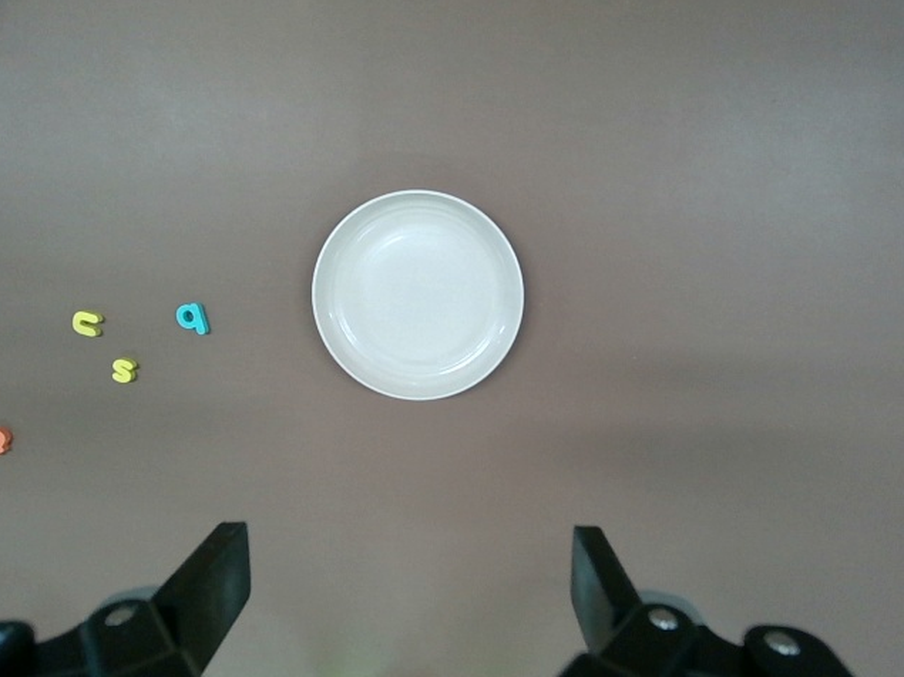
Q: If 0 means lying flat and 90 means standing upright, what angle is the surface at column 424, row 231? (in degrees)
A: 6 degrees
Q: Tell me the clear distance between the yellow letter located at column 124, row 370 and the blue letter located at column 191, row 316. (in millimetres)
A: 66 millimeters
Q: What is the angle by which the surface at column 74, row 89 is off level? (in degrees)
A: 0 degrees
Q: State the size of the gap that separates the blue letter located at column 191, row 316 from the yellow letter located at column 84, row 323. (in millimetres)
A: 75 millimeters
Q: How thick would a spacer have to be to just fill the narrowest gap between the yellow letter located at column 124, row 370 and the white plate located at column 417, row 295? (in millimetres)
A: 197 millimeters
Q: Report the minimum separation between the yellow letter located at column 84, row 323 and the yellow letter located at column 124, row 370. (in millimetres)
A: 30 millimeters
